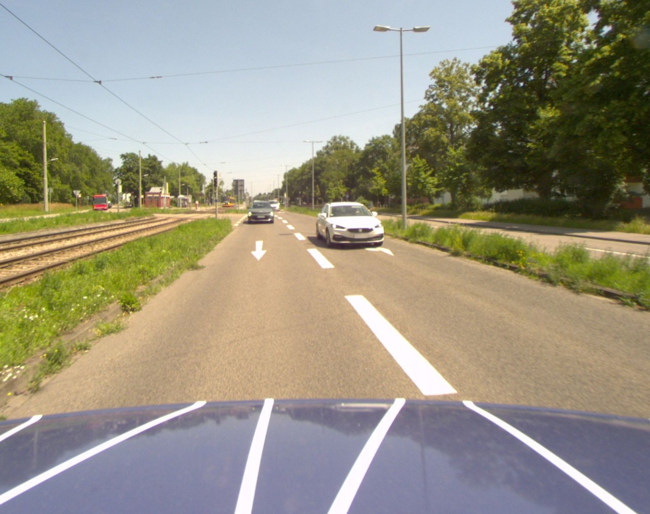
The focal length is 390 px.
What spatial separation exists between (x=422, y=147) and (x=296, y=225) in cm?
2591

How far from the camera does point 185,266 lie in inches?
372

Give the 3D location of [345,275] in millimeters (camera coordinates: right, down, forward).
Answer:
(358, 382, 8776)

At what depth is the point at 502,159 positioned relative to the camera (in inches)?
1310

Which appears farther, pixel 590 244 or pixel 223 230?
pixel 223 230

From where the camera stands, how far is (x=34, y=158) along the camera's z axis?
206 ft

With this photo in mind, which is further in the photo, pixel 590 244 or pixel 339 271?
pixel 590 244

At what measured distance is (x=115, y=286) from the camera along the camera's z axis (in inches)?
241

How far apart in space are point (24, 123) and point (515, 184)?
83587mm

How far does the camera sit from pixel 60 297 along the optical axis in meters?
5.18

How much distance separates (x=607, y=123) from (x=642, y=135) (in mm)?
1961

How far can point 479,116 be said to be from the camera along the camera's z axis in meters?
36.8

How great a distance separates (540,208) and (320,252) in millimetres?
23848

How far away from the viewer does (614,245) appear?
16273 millimetres

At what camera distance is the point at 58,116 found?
69.2 m

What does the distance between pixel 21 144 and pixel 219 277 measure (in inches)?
3250

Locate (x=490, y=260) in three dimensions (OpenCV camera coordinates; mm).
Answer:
(3715, 21, 9709)

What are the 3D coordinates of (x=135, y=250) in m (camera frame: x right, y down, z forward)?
(-4.63, -0.13, 8.88)

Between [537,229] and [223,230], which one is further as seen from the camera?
[537,229]

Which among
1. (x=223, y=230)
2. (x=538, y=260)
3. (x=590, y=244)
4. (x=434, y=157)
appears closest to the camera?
(x=538, y=260)

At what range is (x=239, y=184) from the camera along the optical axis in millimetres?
50941

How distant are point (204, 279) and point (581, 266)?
744 centimetres

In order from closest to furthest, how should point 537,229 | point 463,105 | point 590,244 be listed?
1. point 590,244
2. point 537,229
3. point 463,105
